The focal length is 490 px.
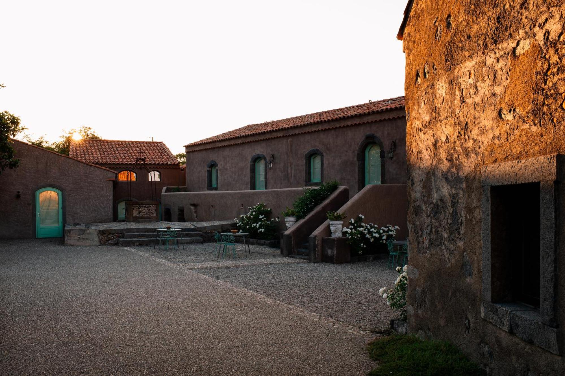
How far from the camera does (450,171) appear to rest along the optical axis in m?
4.38

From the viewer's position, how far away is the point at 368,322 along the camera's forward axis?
6.11 meters

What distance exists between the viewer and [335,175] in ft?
59.6

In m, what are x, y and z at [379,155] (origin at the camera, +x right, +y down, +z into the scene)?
(3.31, -1.12, 16.61)

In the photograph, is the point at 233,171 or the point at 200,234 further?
the point at 233,171

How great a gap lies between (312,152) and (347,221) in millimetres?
6936

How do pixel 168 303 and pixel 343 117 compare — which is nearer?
pixel 168 303

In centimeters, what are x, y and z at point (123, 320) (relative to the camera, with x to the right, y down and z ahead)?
(-199, 166, 611)

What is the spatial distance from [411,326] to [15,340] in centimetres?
423

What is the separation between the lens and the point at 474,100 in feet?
13.2

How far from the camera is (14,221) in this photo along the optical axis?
19.2 m

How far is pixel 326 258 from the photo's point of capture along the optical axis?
39.2ft

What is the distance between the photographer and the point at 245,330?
567cm

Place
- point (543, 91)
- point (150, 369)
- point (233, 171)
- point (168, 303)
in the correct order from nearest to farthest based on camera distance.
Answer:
point (543, 91) → point (150, 369) → point (168, 303) → point (233, 171)

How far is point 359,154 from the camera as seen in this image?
56.5 feet

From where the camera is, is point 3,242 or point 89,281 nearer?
point 89,281

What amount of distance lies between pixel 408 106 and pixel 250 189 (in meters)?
18.0

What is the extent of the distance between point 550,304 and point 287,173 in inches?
686

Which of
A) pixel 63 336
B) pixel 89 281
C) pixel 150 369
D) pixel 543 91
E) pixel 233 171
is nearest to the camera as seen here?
pixel 543 91

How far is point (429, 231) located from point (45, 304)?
18.1 feet

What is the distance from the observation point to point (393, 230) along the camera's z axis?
12.6 metres

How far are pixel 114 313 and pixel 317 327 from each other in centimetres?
271

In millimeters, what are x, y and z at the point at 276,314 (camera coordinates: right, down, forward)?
(-73, 1679, 6488)
